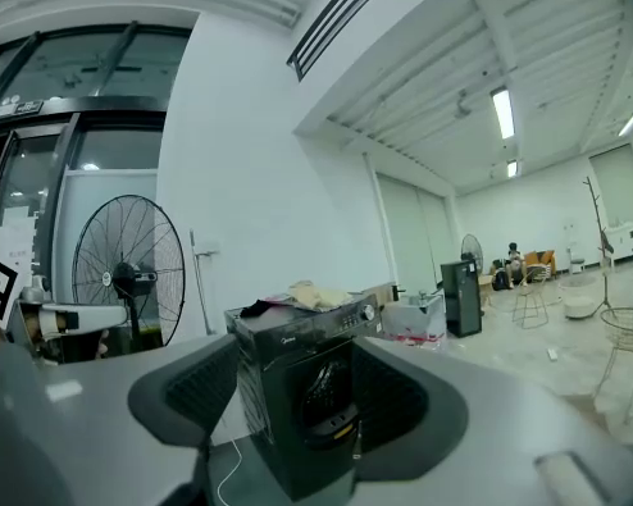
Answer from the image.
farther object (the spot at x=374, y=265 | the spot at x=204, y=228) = spot at x=374, y=265
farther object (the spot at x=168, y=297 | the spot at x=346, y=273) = spot at x=346, y=273
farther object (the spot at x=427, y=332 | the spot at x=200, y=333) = spot at x=427, y=332
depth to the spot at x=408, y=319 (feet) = 5.7
